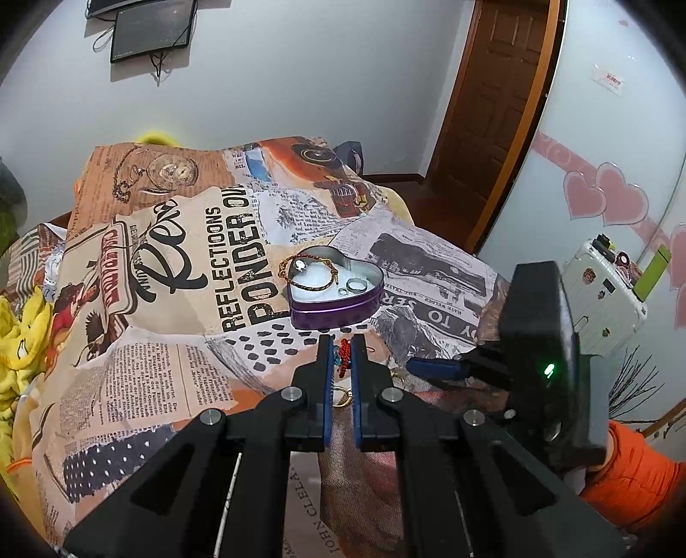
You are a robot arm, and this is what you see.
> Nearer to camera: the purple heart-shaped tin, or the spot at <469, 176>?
the purple heart-shaped tin
